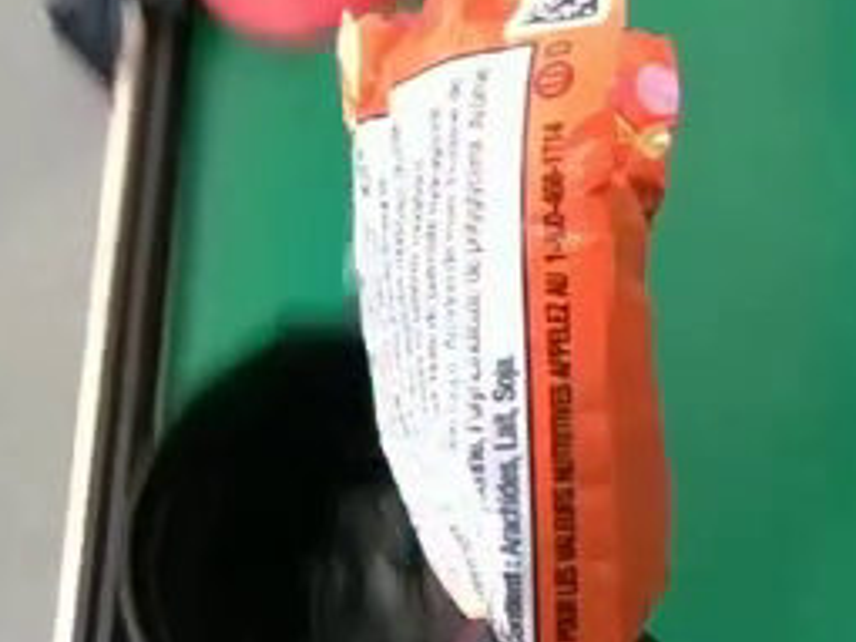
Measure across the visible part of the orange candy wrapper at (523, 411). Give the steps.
Actual size ≈ 2.4 cm
Endpoints: (380, 423), (654, 402)
Size in the image = sqrt((654 - 380)^2 + (423 - 402)^2) = 275 px
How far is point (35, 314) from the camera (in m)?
1.60
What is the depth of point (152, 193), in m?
0.53
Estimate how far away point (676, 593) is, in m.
0.42
